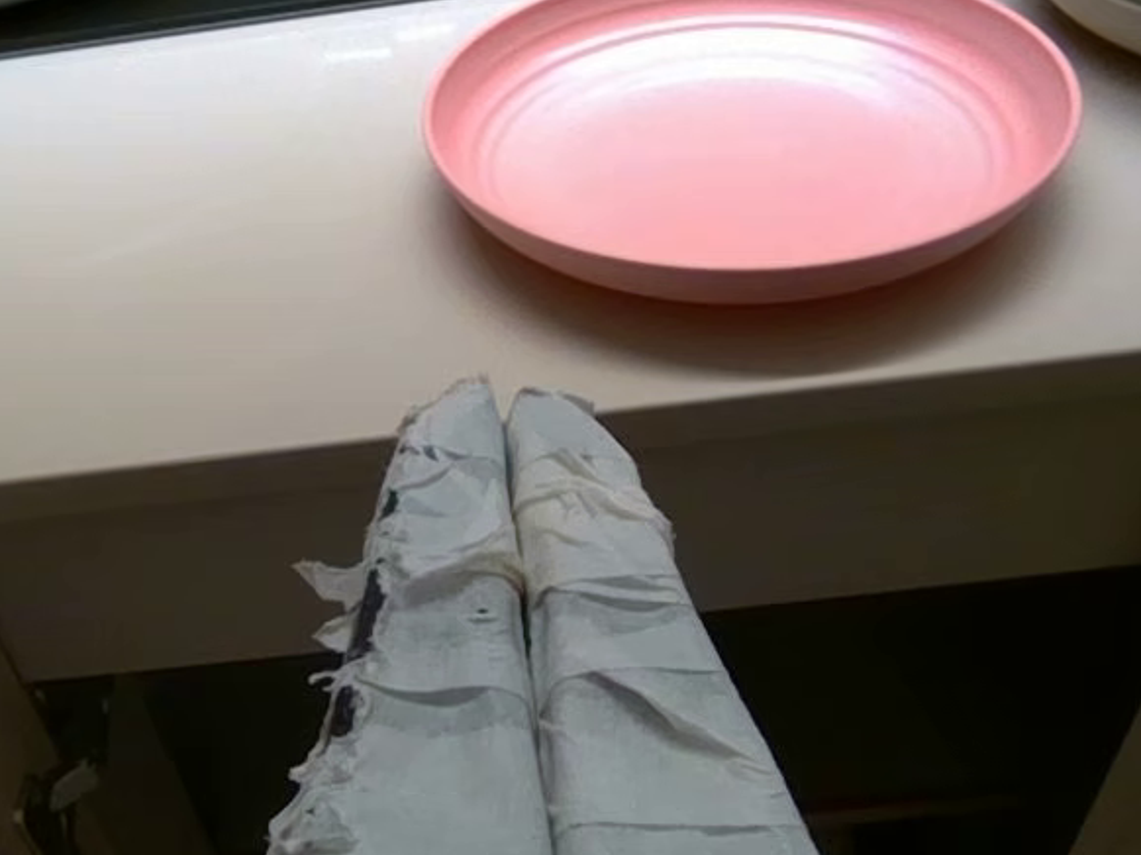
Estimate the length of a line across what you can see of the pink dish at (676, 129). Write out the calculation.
Actual span: about 19.9 cm
Edges: (424, 129), (1079, 129)
Span in pixels = 1079 - 424 = 655 px
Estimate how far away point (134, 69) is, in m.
0.54
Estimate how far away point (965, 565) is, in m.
0.41
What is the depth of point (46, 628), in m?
0.41
